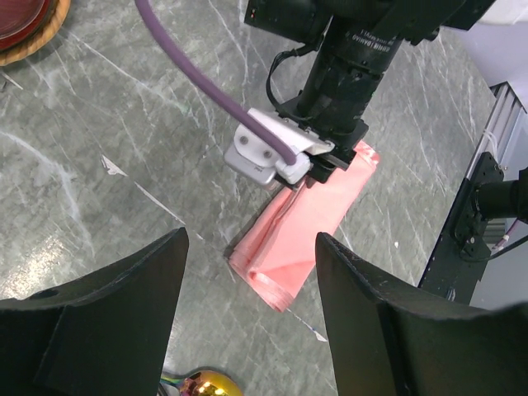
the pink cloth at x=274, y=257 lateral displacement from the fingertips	Right by 17 mm
